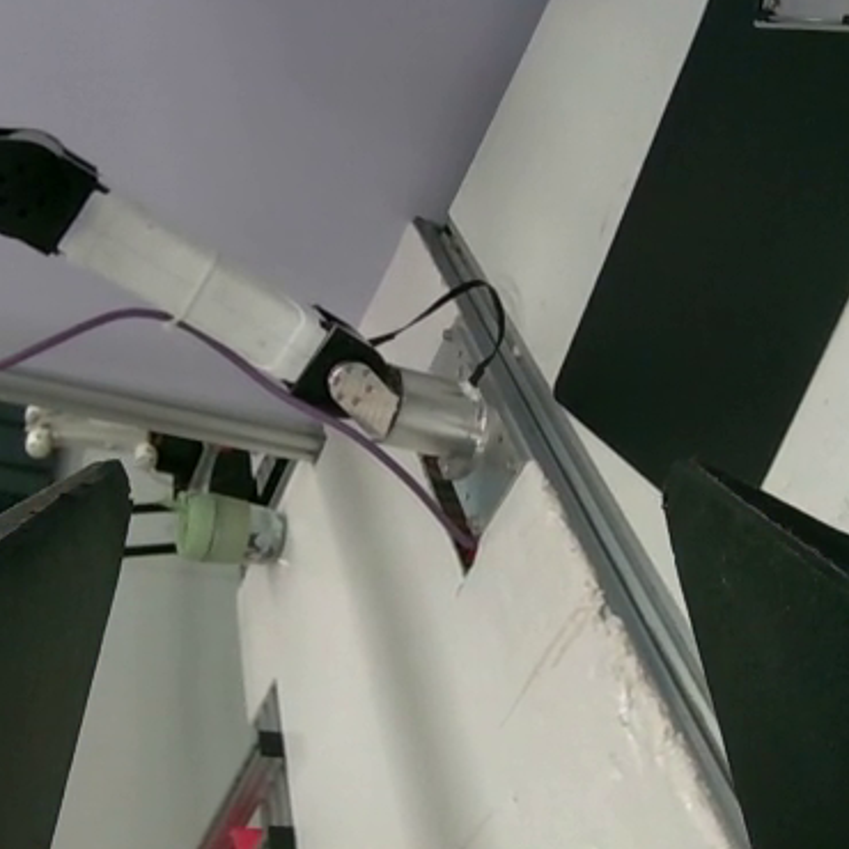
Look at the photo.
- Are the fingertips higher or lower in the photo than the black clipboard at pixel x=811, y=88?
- Lower.
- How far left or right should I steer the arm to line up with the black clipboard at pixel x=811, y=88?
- 23.1 cm to the right.
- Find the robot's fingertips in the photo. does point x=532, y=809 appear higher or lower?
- Lower.
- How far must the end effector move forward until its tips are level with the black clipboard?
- 35.4 cm.
